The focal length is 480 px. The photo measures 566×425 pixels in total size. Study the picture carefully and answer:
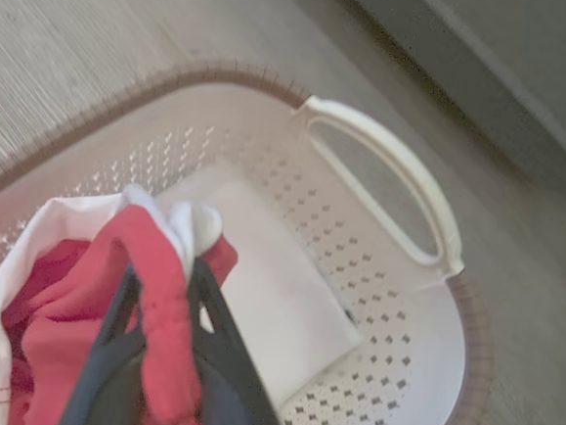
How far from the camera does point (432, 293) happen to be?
270 millimetres

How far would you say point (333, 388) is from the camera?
33.1 cm

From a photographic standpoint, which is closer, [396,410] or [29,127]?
[396,410]

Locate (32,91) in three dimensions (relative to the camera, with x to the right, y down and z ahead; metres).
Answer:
(-0.207, -0.102, 0.365)

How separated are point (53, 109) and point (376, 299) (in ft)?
0.94

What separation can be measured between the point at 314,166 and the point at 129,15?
250 mm

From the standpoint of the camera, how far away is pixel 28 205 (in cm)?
22.0

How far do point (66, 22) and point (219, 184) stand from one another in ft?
0.70

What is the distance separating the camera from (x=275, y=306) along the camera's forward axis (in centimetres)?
33.8

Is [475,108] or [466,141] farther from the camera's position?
[466,141]

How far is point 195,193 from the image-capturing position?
1.071ft

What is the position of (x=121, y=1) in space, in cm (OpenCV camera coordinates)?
(-14.4, -19.1, 41.0)

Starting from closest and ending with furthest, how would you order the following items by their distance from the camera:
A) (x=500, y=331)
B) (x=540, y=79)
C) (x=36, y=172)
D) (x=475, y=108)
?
(x=36, y=172) → (x=540, y=79) → (x=475, y=108) → (x=500, y=331)

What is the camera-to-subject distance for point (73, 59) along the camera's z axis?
0.38 meters

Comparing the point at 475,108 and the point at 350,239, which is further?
the point at 475,108

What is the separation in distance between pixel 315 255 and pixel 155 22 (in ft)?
0.83

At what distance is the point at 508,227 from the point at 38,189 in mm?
410

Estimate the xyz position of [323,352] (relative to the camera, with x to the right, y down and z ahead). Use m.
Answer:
(0.026, 0.097, 0.346)

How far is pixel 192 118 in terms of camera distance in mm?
268

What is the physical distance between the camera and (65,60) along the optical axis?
1.247ft

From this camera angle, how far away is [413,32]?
1.276 ft

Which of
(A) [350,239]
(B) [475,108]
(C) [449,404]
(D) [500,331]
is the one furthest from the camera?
(D) [500,331]

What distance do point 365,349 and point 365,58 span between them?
27.5 centimetres
